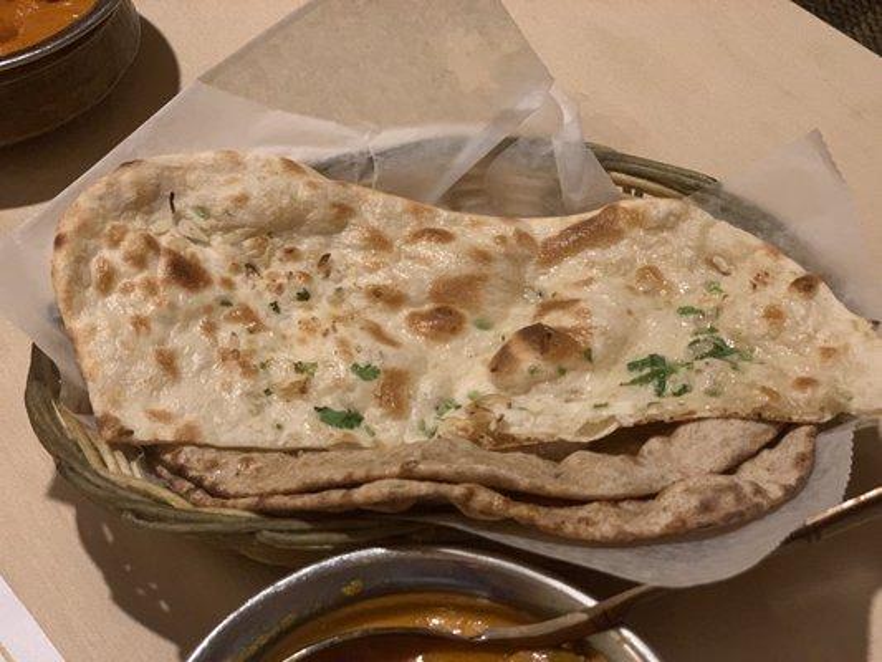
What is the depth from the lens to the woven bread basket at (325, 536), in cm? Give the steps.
Edges: (34, 428), (715, 181)
Actual size across the line of sight ≈ 24.3 cm
Size in pixels = sqrt((715 - 34)^2 + (428 - 181)^2) = 724 px
Focal length ≈ 1030 px
Distance = focal length * actual size / size in pixels = 1030 * 24.3 / 724 = 34.6 cm
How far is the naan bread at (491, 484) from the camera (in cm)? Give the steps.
Edges: (173, 489), (814, 459)
Actual size across the line of sight ≈ 20.5 cm
Size in pixels = sqrt((814 - 173)^2 + (489 - 459)^2) = 642 px
Distance = focal length * actual size / size in pixels = 1030 * 20.5 / 642 = 32.9 cm
